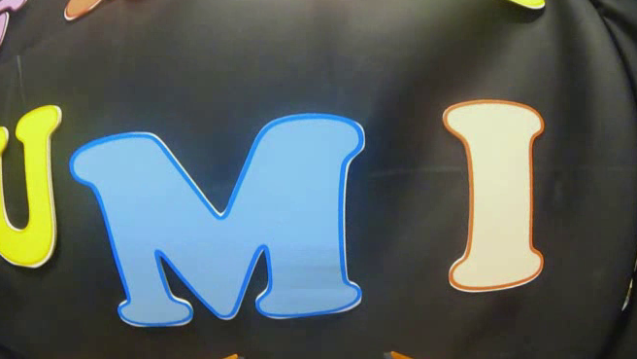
How far back from the lens is the spot at 112,159?
(1) 34 centimeters (2) 68 centimeters (3) 17 centimeters

(1) 34 centimeters

How far back from the lens is the spot at 308,336?
(1) 37 centimeters (2) 4 centimeters (3) 8 centimeters (4) 17 centimeters

(1) 37 centimeters

How far back from the lens is the spot at 429,217?
(1) 38 centimeters (2) 22 centimeters

(1) 38 centimeters

How far back from the lens is the spot at 375,179?
(1) 37 centimeters (2) 25 centimeters

(1) 37 centimeters

How far back from the lens is the spot at 349,221?
(1) 19 centimeters (2) 37 centimeters (3) 72 centimeters

(2) 37 centimeters

How far back from the lens is the spot at 414,320?
(1) 38 centimeters (2) 76 centimeters

(1) 38 centimeters

